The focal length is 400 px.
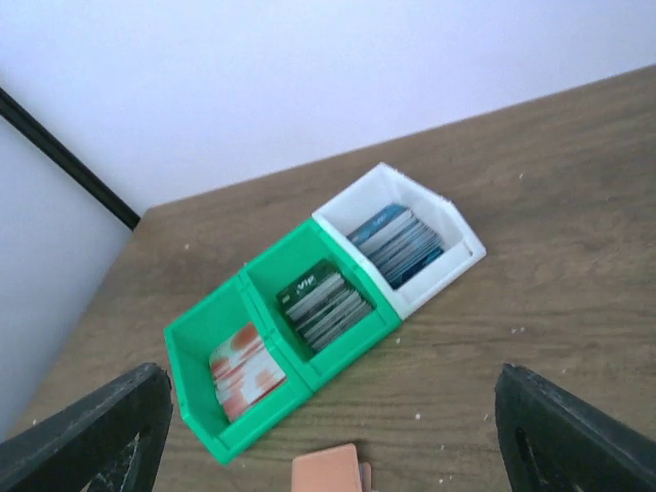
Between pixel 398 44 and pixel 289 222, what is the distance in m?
0.321

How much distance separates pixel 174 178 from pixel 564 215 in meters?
0.744

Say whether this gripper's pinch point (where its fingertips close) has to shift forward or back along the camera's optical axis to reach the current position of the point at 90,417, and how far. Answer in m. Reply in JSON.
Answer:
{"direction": "back", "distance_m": 0.028}

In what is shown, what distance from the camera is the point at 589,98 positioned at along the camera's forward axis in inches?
22.00

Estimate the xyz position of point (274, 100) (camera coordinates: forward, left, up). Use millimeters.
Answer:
(689, 89, 250)

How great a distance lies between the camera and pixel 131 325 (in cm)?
68.4

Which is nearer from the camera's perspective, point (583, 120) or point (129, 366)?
point (583, 120)

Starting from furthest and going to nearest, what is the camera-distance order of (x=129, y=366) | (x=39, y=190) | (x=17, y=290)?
(x=39, y=190) > (x=17, y=290) > (x=129, y=366)

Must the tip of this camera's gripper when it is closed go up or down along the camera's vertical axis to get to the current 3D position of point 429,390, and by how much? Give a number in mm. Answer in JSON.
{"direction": "down", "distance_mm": 109}

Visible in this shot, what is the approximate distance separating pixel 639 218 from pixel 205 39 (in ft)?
2.079

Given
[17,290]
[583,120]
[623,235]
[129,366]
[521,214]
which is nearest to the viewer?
[623,235]

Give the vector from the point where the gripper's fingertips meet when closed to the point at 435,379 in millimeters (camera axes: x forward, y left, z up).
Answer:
(306, -108, -100)

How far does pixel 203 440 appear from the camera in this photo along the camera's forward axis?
1.335 feet

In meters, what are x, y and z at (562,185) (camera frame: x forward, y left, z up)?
(0.486, -0.289, 0.075)

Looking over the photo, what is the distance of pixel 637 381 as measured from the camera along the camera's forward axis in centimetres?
32.7

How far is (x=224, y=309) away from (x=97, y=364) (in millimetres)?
297

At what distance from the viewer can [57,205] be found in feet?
2.755

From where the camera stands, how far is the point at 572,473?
6.8cm

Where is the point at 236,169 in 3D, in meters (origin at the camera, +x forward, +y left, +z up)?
(0.823, 0.185, 0.157)

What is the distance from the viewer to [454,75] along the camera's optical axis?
0.606 metres

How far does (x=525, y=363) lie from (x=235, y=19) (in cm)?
59.8

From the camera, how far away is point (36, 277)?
77.7 centimetres

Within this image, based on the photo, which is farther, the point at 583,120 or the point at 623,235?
the point at 583,120

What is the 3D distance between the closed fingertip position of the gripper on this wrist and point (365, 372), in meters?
0.363

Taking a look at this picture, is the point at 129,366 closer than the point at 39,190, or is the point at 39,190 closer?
the point at 129,366

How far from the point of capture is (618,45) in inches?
21.30

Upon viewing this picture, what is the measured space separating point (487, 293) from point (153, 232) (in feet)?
2.330
